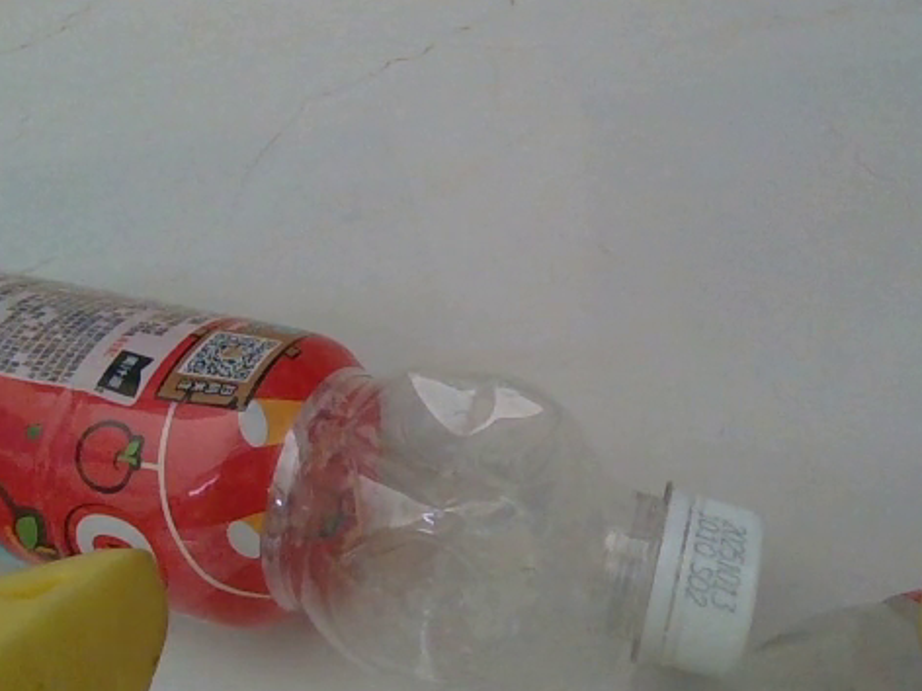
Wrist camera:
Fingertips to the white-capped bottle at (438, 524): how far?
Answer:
About 0.041 metres.
